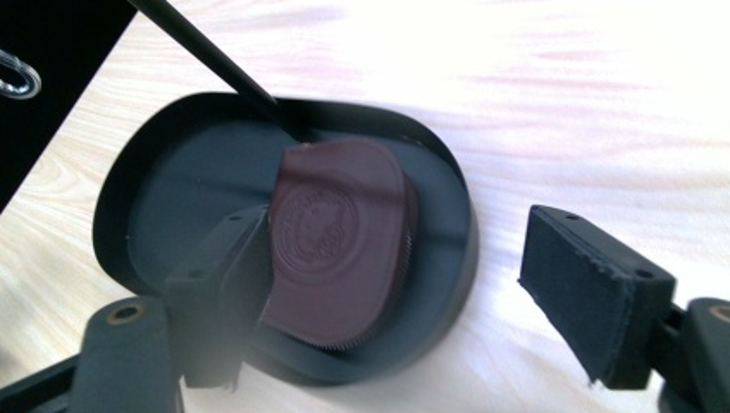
Input: how far apart pixel (665, 71) and pixel (128, 210)
Give it in centimetres. Just the number.
Output: 37.8
Input: Find the depth of pixel (42, 195). Give it in centimetres. Just the number.
Output: 39.3
Input: how far between pixel (689, 98) and pixel (123, 319)
Give it in centimetres. Just the number.
Output: 23.8
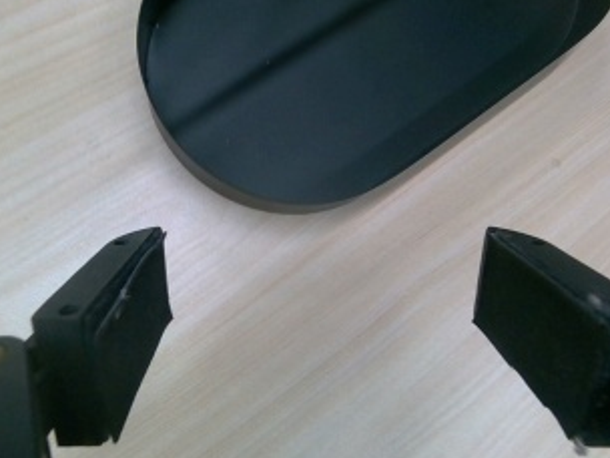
Input: how far apart pixel (167, 402) and pixel (492, 57)
Give it in centimetres. Just the number.
Output: 26.2
Input: Find the depth of pixel (354, 193). Give it in centimetres. Just the number.
Output: 21.1
Input: how far between pixel (596, 179) and pixel (211, 306)
Give it in centimetres. Just the number.
Output: 23.8
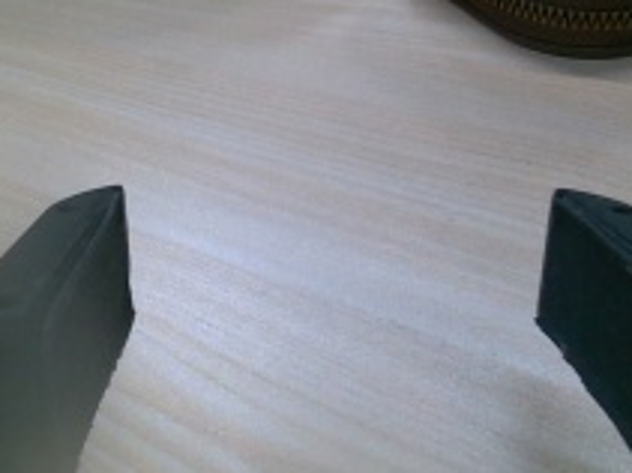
Input: how far apart pixel (7, 73) and pixel (342, 282)
Give it in centimetres. Just the number.
Output: 15.2
Input: Find the depth of pixel (172, 223). Give it in centimetres. Just the number.
Output: 17.6
Input: how far between pixel (405, 163) and pixel (429, 330)
Give it in centimetres. Just the number.
Output: 4.5
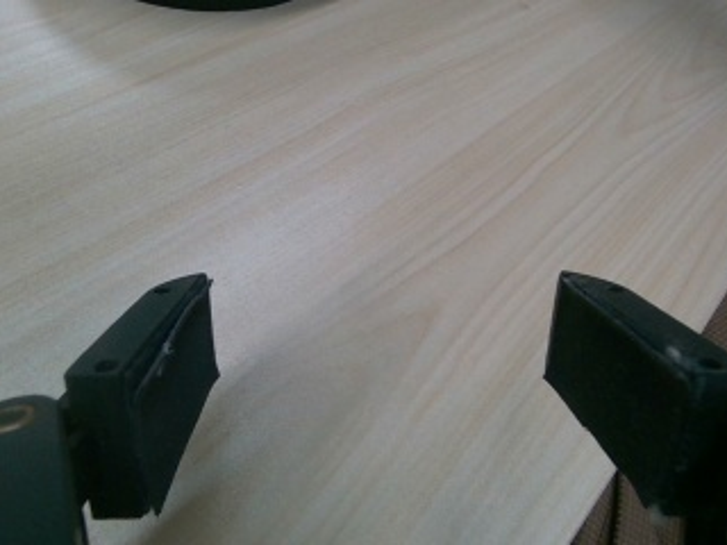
Input: how far apart pixel (185, 141) and pixel (101, 250)
Give it in centimetres. Just the number.
Output: 4.6
Input: Find the depth of pixel (262, 205). Give it in centimetres. Just the number.
Output: 15.5
Input: how far between pixel (482, 334) and pixel (316, 482)
Give it in centimetres. Just the number.
Output: 6.8
